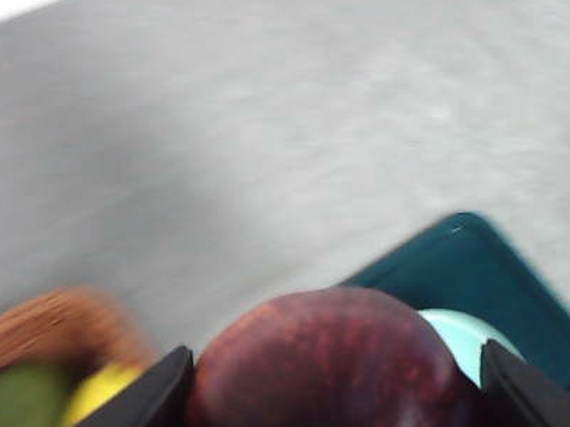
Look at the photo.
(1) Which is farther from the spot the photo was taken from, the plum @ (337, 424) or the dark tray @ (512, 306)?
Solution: dark tray
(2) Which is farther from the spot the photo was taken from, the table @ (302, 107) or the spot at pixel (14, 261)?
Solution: table @ (302, 107)
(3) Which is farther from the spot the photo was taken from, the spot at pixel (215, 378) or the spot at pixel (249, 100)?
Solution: spot at pixel (249, 100)
